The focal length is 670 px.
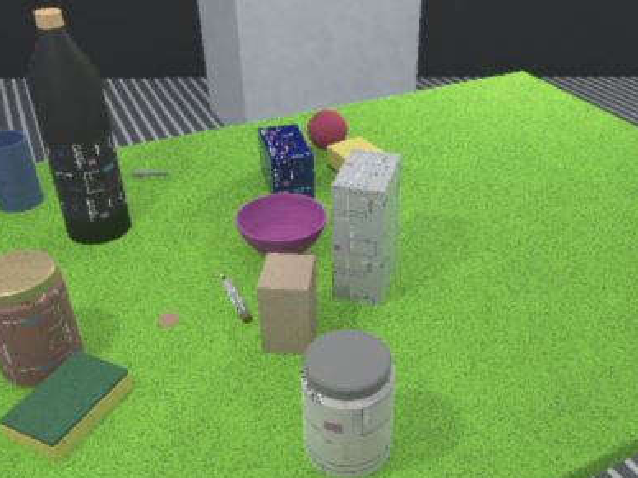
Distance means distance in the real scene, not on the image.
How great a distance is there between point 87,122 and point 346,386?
52.1 centimetres

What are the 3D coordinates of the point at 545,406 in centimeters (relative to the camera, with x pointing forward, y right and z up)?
(68.5, 23.8, -17.6)

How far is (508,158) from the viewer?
116.0 cm

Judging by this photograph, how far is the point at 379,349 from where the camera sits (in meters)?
0.595

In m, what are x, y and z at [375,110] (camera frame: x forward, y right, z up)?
(1.346, 0.117, 0.261)

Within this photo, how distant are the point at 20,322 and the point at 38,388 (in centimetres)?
7.1

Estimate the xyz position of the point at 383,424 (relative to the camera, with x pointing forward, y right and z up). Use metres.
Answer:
(0.596, 0.059, -0.167)

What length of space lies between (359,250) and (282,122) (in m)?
0.578

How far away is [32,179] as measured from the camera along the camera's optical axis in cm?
103.3

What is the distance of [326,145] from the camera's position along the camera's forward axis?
1.166 m

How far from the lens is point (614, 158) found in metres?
1.153

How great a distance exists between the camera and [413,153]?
1.182 m

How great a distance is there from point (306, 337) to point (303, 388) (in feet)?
0.523

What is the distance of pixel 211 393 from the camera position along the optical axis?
718mm

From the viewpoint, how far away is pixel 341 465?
0.606 meters

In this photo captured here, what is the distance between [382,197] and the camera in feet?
2.443

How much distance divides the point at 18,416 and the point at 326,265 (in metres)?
0.408
